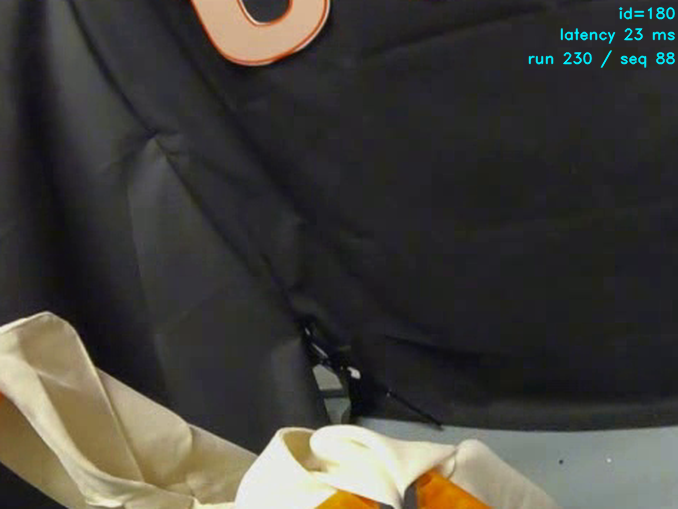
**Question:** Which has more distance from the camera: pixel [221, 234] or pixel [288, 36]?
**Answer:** Pixel [221, 234]

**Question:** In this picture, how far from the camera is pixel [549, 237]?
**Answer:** 768 mm

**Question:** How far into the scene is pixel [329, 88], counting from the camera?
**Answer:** 763 mm

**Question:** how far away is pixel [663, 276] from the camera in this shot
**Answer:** 711 mm

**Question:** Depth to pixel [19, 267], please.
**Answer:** 763 mm

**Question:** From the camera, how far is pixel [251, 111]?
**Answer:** 856 mm

